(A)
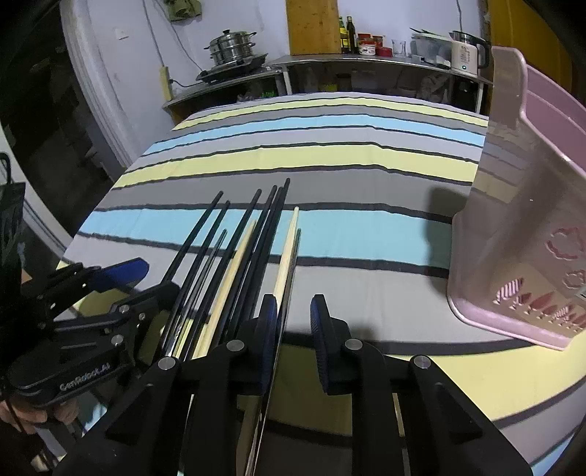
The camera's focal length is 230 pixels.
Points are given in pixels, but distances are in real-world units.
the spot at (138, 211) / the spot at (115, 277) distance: 124 millimeters
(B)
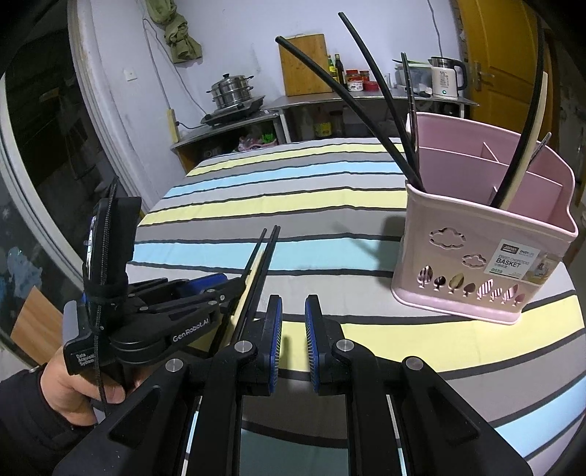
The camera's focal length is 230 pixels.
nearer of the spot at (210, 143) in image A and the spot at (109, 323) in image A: The spot at (109, 323) in image A
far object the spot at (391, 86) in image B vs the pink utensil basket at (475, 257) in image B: The spot at (391, 86) in image B
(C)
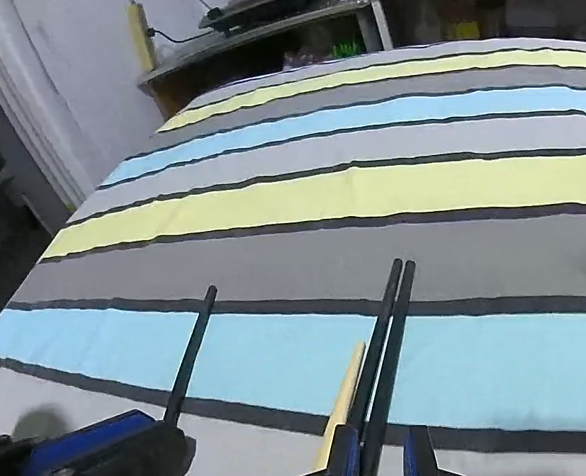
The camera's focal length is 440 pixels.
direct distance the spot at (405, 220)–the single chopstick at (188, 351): 113 millimeters
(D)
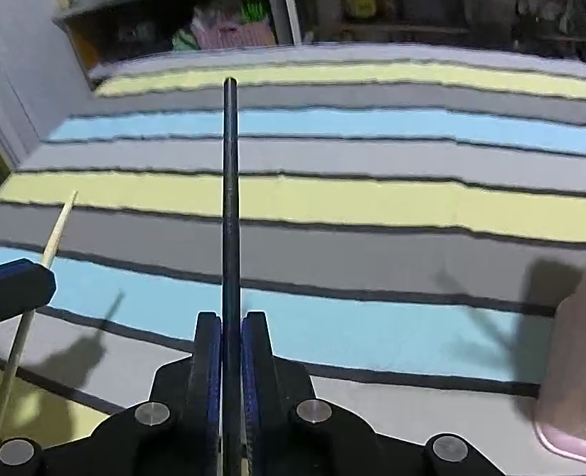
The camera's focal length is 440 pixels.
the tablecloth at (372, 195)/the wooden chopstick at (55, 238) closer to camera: The wooden chopstick
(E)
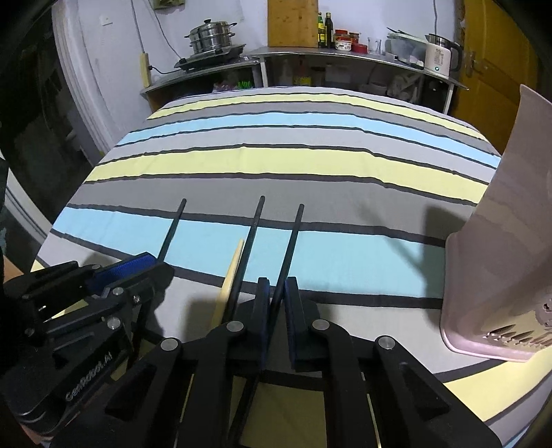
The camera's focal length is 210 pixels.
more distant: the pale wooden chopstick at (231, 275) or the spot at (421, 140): The spot at (421, 140)
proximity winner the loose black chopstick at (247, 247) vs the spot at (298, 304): The spot at (298, 304)
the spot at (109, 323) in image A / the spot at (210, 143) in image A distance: 295 millimeters
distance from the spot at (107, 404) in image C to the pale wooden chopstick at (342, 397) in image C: 117 millimeters
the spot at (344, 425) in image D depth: 78 millimeters
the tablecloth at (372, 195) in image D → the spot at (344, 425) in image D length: 246 millimeters
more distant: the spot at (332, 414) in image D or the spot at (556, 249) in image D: The spot at (556, 249) in image D
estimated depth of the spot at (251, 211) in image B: 337 millimeters
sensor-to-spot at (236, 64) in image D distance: 502 millimeters
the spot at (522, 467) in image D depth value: 170 millimeters
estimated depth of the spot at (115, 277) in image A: 139 millimeters
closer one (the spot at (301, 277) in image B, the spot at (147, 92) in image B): The spot at (301, 277) in image B
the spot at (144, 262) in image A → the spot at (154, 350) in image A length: 79 millimeters
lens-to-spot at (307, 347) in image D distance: 236 millimeters
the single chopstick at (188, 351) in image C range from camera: 185 millimeters
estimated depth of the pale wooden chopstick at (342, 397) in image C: 136 millimeters
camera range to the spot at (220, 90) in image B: 1068 millimeters
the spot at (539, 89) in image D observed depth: 386 millimeters
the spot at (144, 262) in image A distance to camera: 166 millimeters
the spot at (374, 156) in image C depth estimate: 250 millimeters
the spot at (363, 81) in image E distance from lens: 1028 millimeters
